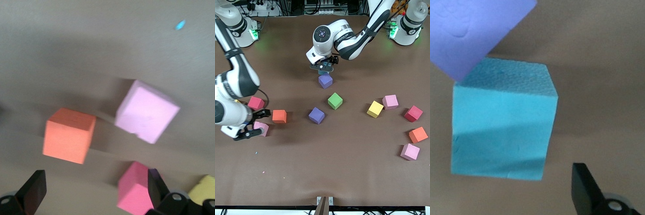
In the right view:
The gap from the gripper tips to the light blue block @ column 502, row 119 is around 46mm.
